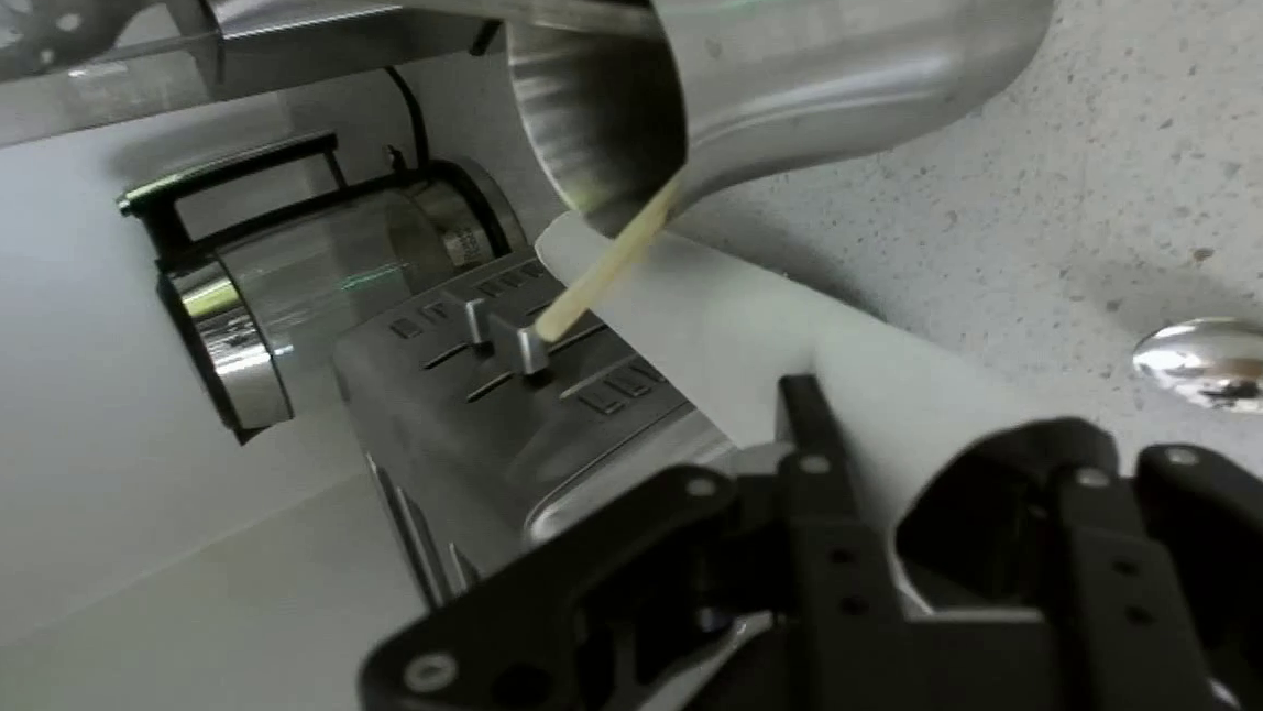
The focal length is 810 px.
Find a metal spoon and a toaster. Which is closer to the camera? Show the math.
Metal spoon: at (1228, 363), depth ~ 25.1 cm
Toaster: at (481, 385), depth ~ 35.8 cm
Comparison: 25.1 < 35.8
Answer: metal spoon
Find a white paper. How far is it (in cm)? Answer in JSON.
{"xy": [888, 385], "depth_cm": 14.8}
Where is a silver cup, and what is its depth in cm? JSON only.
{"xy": [843, 46], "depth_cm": 22.2}
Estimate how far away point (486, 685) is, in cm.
8.4
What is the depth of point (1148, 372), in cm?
26.5
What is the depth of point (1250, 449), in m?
0.271
